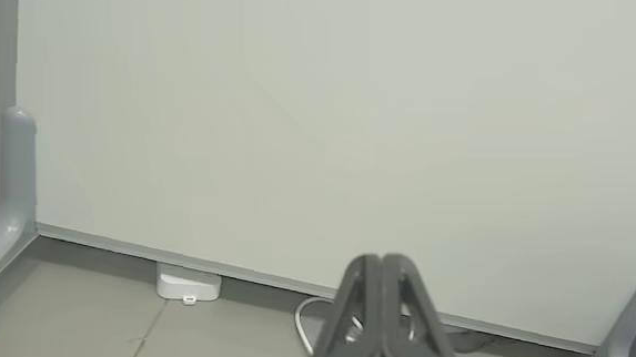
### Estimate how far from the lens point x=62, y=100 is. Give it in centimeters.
75.7 cm

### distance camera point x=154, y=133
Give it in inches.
30.1 in

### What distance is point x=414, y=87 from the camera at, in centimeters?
70.9 cm

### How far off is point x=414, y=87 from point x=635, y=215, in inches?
15.6 in

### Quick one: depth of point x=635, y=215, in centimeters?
76.1 cm

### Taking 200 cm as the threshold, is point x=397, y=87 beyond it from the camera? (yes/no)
no

